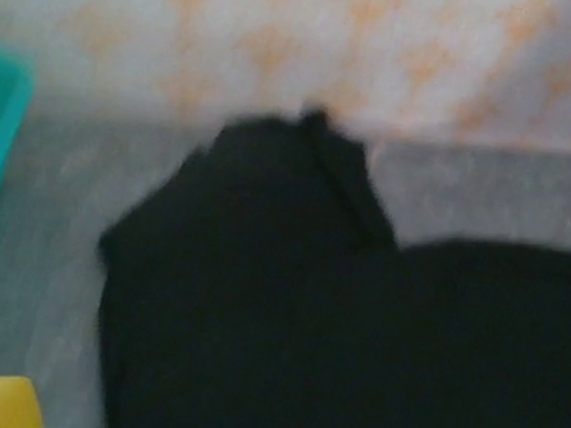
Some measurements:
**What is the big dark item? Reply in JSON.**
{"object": "black fabric, possibly a garment"}

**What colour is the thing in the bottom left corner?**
Yellow

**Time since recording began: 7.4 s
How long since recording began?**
It has been 7.4 s since recording began.

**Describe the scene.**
A large piece of black fabric, possibly clothing, lies on a grey surface. Behind it is a pale area with a blurry orange pattern. Small parts of a teal object and a yellow object show at the left edge, and the whole image is blurry.

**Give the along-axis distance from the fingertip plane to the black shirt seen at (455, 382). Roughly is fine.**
30 centimetres

